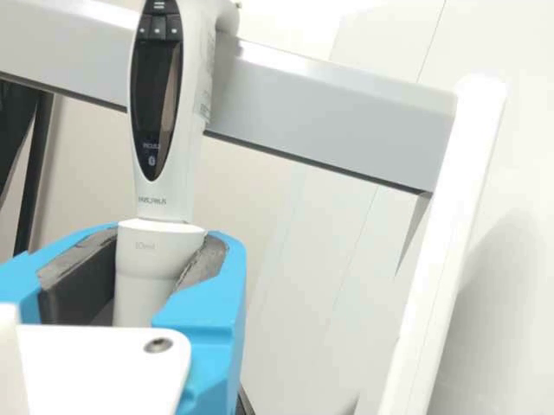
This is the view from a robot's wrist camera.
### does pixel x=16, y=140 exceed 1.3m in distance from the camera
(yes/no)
no

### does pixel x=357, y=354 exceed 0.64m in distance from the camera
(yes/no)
no

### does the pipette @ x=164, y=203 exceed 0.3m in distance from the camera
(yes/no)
no

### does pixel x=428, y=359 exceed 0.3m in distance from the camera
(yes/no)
no

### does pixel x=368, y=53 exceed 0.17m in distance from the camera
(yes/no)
yes

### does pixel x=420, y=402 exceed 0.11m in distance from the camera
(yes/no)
yes

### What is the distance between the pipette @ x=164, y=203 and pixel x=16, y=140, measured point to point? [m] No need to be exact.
1.06m

